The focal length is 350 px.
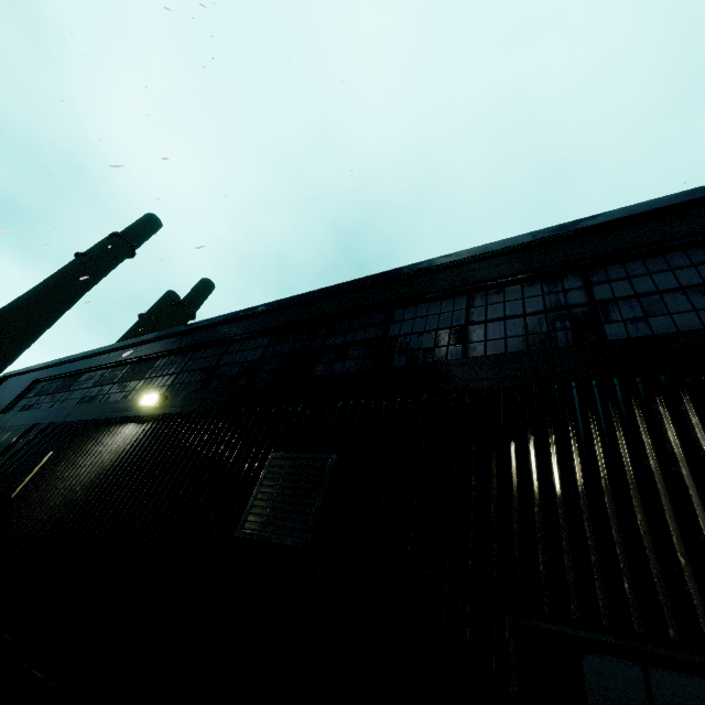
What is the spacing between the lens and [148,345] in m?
9.70

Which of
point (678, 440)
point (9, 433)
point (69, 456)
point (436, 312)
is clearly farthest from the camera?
point (9, 433)

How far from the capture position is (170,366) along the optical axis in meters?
8.41

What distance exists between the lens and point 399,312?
18.9ft

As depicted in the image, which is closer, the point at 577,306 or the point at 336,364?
the point at 577,306

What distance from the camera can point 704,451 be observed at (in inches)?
102

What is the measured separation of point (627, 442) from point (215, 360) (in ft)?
22.9

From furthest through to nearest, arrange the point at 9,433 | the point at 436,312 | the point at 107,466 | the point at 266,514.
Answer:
the point at 9,433
the point at 107,466
the point at 436,312
the point at 266,514

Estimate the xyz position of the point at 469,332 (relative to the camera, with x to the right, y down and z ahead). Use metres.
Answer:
(1.57, -0.27, 4.73)

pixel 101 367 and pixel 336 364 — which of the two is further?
pixel 101 367

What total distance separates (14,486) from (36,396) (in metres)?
5.67

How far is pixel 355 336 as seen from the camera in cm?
585

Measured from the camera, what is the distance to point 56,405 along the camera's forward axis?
33.0 ft

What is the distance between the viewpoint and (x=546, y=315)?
434 centimetres

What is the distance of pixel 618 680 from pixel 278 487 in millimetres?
3203

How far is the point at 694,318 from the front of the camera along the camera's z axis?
3.47m

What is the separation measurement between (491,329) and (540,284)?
0.97m

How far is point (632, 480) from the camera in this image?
8.73 feet

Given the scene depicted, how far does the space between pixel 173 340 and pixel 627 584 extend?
373 inches

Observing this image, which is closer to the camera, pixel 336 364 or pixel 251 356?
pixel 336 364

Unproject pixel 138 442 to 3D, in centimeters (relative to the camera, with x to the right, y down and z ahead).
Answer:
(-384, 161, 632)

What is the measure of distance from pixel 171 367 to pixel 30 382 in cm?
837

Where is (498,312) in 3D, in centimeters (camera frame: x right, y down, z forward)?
(197, -54, 475)
